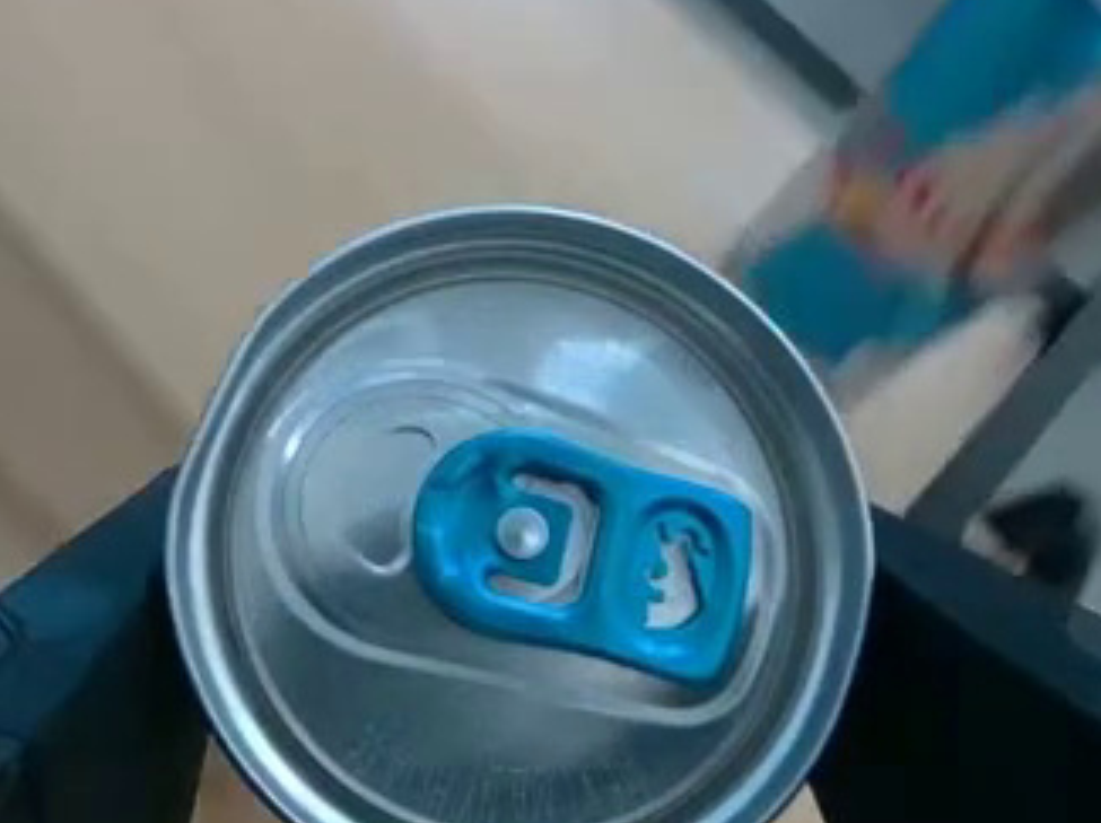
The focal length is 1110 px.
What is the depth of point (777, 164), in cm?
32.1
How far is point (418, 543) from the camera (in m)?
0.080
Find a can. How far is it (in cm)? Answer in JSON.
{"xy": [520, 516], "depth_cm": 8.1}
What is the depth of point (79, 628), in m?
0.072
